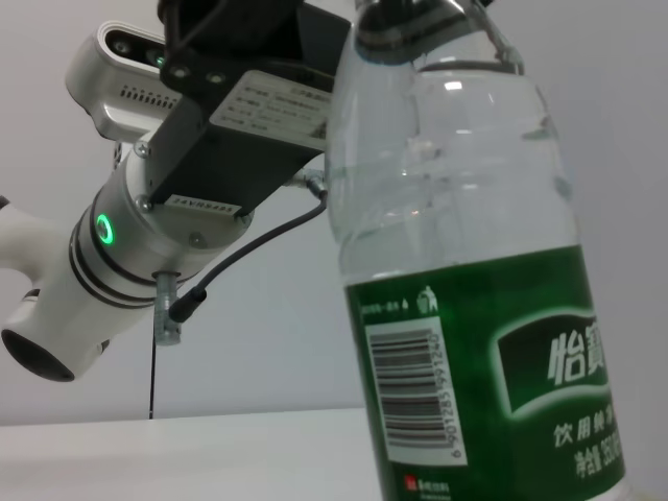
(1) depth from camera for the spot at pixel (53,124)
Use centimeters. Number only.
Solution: 69.7
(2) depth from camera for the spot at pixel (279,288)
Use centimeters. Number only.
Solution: 79.4
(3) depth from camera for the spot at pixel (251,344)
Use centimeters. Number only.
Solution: 78.9
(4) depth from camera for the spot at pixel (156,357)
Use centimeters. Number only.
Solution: 75.3
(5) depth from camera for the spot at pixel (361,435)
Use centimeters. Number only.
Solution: 69.9
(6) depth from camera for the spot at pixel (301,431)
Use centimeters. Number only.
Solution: 69.9
